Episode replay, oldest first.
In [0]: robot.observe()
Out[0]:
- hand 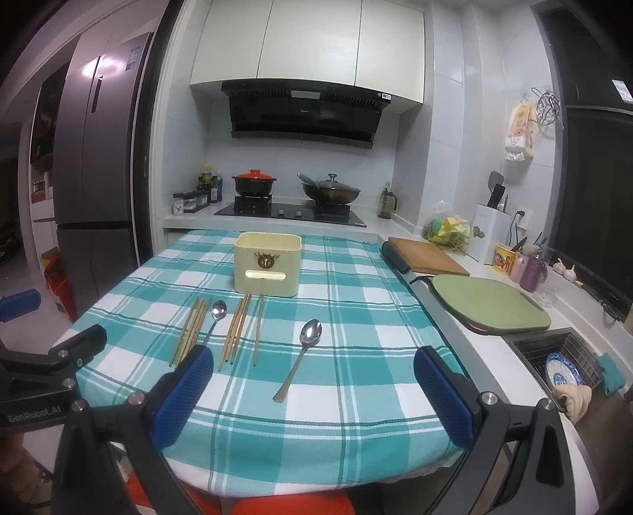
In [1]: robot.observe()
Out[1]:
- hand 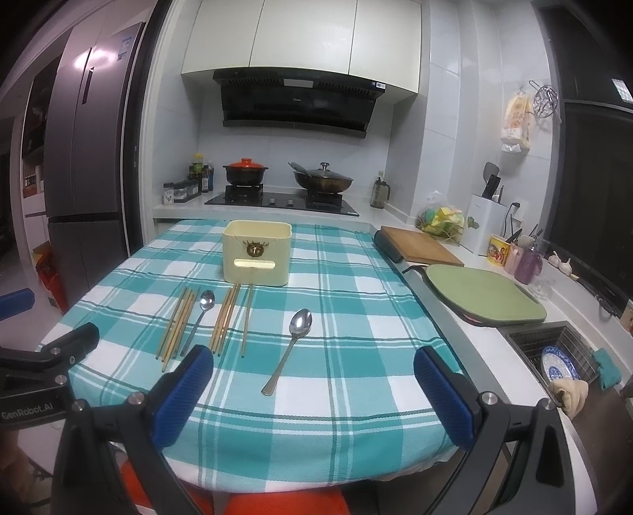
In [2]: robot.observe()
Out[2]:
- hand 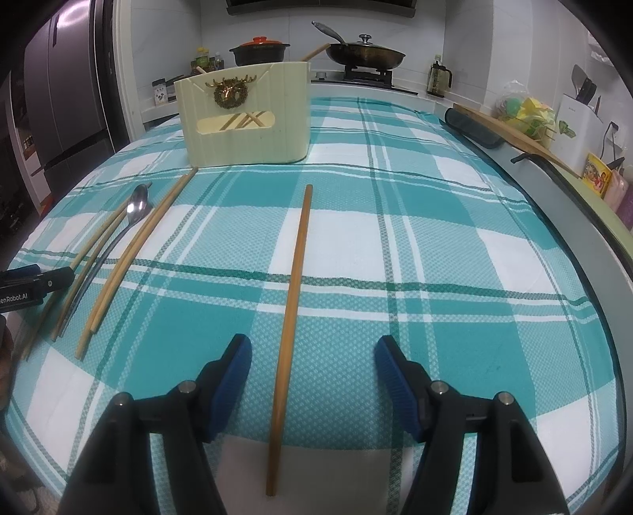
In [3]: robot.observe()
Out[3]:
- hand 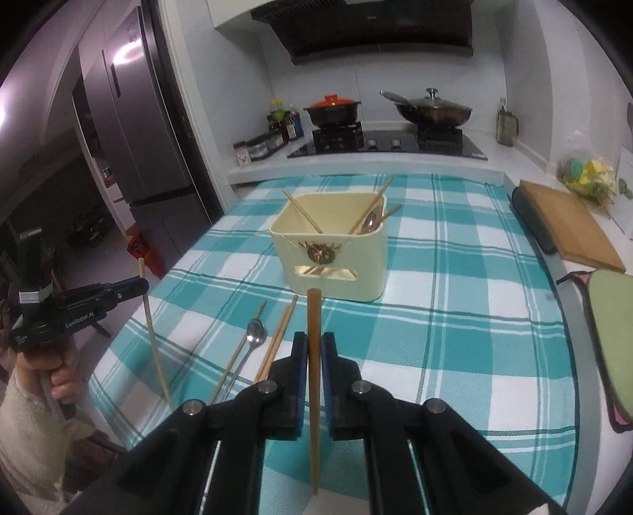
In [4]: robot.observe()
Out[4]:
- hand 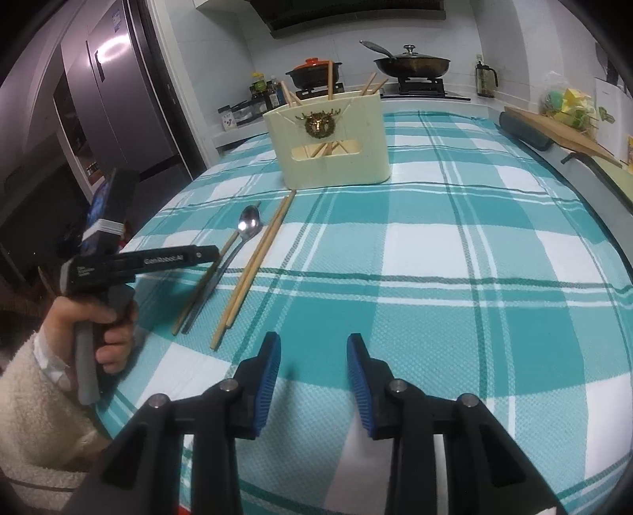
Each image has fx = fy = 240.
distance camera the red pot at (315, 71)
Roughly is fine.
about 73 cm

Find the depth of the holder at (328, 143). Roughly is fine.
about 29 cm

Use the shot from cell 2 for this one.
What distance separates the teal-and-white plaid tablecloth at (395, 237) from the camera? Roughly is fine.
about 18 cm

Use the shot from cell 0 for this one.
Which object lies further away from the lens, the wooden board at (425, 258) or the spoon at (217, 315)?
the wooden board

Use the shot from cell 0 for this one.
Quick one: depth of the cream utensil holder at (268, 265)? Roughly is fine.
about 55 cm

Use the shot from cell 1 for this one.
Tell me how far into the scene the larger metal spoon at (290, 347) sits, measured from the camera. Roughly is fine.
about 40 cm

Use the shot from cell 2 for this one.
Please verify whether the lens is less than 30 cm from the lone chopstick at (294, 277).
yes

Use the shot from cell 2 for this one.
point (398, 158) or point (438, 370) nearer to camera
point (438, 370)

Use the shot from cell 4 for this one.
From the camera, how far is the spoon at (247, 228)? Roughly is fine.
about 28 cm

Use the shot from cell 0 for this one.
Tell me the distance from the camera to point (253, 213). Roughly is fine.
about 116 cm

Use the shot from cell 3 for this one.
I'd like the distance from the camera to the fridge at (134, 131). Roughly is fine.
about 81 cm

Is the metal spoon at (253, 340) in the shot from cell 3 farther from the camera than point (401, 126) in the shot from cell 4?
no

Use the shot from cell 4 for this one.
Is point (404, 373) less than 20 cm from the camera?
yes

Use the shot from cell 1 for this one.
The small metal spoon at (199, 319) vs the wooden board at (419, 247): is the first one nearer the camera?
yes

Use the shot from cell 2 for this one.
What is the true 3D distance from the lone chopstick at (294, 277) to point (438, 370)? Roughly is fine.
about 10 cm

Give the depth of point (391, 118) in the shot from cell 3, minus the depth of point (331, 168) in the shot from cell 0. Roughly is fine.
-45 cm

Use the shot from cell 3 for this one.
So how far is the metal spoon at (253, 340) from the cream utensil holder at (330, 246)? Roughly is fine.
about 17 cm

